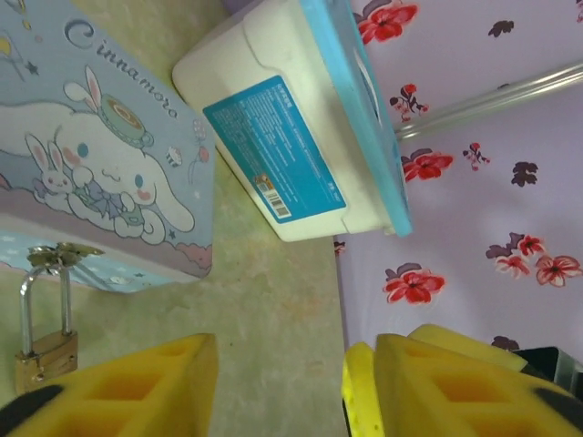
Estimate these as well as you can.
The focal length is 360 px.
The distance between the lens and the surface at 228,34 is thirty-four centimetres.
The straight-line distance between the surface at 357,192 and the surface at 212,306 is twenty-one centimetres.
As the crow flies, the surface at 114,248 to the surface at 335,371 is fifty centimetres.
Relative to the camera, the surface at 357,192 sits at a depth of forty-three centimetres.
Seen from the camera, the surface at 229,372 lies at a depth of thirty-five centimetres.
